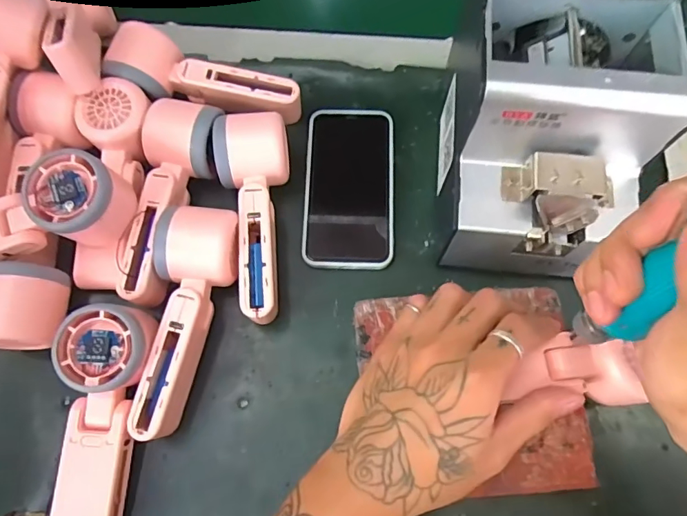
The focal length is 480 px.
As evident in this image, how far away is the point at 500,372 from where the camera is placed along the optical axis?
25.9cm

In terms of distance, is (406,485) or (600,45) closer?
(406,485)

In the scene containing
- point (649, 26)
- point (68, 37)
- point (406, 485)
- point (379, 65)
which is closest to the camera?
point (406, 485)

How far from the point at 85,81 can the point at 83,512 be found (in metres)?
0.310

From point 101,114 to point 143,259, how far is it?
4.91 inches

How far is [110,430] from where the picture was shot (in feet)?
1.052

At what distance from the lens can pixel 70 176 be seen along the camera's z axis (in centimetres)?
32.6

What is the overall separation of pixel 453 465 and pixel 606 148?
0.234 meters

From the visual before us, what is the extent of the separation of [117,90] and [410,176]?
24.9 centimetres

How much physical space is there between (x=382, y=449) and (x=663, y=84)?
10.11 inches

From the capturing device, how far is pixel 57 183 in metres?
0.326

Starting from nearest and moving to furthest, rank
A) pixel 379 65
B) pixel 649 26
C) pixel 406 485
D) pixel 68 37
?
1. pixel 406 485
2. pixel 649 26
3. pixel 68 37
4. pixel 379 65

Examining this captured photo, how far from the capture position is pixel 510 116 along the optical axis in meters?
0.285

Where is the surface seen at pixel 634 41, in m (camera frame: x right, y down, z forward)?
(0.198, -0.147, 0.324)

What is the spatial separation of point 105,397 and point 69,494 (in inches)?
2.53

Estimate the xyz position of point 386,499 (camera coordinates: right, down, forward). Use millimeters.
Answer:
(23, 130, 256)

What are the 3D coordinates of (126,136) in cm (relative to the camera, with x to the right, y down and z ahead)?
(-17.3, -9.7, 37.9)

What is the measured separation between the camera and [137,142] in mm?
384

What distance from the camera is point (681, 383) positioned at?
7.84 inches

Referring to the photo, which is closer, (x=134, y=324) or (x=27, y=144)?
(x=134, y=324)

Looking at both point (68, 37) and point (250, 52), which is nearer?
point (68, 37)

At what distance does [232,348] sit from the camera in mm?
366

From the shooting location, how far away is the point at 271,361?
36.6 centimetres
